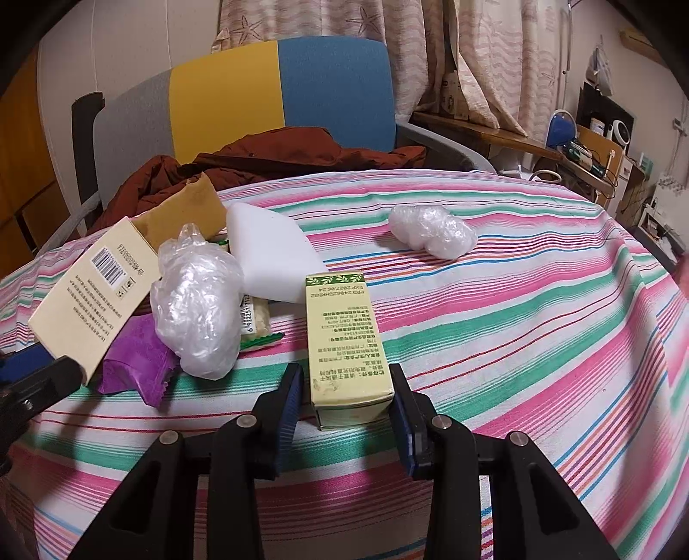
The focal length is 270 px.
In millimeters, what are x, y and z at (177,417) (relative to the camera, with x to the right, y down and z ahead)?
(-82, 58, 104)

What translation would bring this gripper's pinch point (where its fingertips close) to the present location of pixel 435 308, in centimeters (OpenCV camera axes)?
(5.5, -3.2, 2.6)

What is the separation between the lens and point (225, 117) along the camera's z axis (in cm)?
61.3

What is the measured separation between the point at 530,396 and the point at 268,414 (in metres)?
0.13

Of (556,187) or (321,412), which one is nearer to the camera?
(321,412)

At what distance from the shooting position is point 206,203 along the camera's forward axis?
6.83 inches

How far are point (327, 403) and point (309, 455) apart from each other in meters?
0.03

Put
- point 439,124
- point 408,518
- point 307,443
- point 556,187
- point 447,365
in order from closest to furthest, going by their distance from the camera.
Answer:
1. point 408,518
2. point 307,443
3. point 447,365
4. point 556,187
5. point 439,124

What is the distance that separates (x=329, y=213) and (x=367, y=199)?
5.0 cm

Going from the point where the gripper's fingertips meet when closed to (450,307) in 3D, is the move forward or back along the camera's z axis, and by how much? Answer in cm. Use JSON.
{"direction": "forward", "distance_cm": 2.5}

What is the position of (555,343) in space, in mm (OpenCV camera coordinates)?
(137, 28, 128)

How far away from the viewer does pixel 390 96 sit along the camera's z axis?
689 mm

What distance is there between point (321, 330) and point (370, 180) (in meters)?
0.25

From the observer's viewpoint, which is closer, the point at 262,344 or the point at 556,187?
the point at 262,344

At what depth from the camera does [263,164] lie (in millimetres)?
381

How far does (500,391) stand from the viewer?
112 millimetres

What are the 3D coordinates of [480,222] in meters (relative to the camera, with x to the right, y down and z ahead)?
(0.137, -0.079, 0.231)

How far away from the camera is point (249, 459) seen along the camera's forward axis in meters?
0.06

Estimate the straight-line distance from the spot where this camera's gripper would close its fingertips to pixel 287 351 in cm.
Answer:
3.3

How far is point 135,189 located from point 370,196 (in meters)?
0.47

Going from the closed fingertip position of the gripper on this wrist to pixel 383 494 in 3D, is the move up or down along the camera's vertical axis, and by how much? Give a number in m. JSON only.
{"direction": "down", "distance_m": 0.040}

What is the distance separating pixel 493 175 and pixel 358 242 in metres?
0.34

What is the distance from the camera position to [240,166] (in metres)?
0.39

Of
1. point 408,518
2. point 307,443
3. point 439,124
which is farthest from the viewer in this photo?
point 439,124

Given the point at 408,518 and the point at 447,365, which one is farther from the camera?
the point at 447,365

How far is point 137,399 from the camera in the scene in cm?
10.7

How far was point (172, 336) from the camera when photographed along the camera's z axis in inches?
3.45
